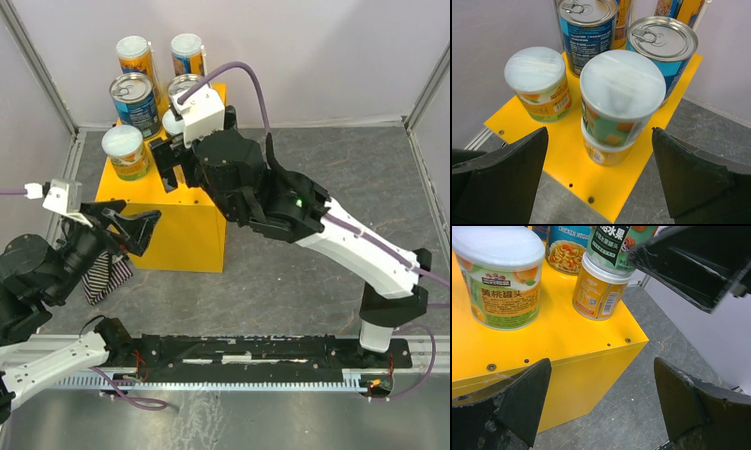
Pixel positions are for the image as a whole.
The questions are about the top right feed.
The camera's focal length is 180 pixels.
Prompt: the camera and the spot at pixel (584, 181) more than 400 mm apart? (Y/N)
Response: N

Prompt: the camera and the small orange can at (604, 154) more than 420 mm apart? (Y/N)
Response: N

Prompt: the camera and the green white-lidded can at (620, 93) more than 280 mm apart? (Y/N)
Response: N

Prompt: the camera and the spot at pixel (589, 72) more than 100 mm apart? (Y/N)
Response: Y

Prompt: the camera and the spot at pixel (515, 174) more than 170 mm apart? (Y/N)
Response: N

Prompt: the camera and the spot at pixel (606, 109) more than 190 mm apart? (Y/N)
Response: N

